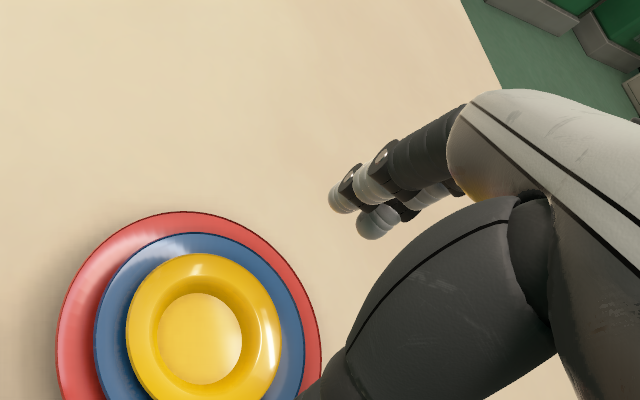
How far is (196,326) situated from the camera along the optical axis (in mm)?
315

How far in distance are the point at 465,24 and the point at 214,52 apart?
1.752ft

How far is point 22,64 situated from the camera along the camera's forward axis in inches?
13.35

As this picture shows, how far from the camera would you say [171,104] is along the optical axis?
39.9cm

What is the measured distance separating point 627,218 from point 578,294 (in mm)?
12

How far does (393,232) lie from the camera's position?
1.619 feet

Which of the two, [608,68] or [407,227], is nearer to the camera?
[407,227]

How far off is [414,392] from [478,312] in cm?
2.0

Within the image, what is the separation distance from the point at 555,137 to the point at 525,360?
1.52 inches

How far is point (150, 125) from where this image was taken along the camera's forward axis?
379 millimetres

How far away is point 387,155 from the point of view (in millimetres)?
171

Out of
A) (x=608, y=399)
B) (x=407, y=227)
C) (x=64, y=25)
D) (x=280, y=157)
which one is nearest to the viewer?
(x=608, y=399)

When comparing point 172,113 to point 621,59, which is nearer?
point 172,113

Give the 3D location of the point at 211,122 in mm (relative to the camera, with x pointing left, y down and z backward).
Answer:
(88, -63, -416)

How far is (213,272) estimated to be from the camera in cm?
32.6

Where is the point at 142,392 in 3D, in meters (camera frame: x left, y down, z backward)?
(0.095, 0.103, -0.273)

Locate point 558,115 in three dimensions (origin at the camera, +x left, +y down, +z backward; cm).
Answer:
(-4.5, -1.6, -9.7)

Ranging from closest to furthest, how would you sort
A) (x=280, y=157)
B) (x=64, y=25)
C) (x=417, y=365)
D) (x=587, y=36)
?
(x=417, y=365), (x=64, y=25), (x=280, y=157), (x=587, y=36)

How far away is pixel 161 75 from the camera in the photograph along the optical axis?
1.333ft

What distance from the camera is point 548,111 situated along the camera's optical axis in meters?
0.100

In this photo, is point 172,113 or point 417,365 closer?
point 417,365

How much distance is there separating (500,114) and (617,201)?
0.046m

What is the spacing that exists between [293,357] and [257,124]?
0.674 ft
